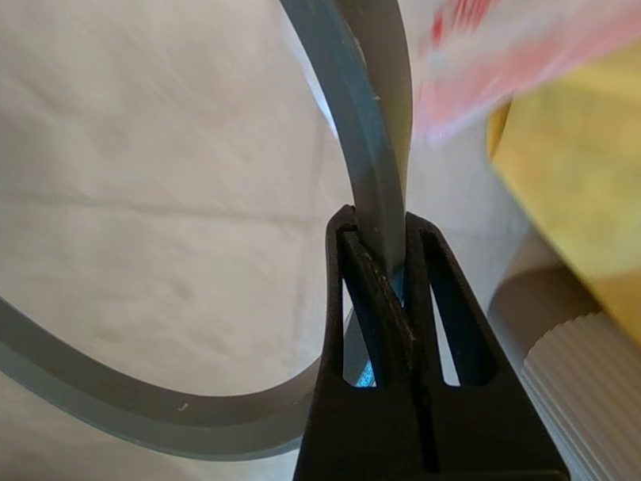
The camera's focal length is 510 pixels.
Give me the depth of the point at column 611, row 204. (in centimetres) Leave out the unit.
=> 35
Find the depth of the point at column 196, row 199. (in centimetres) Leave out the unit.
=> 49
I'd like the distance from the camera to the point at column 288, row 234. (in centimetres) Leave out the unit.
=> 51
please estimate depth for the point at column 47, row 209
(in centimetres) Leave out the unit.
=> 48
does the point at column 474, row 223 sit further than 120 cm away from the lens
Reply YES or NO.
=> NO.
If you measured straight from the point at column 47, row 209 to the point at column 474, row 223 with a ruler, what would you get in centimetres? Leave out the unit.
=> 41
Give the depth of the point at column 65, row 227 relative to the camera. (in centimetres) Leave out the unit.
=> 49
